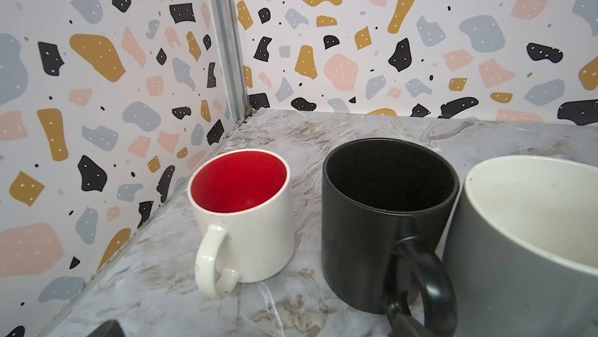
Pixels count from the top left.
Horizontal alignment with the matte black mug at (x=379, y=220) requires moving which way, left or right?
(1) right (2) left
1
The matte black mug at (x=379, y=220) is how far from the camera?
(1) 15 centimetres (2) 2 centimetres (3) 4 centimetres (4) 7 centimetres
1
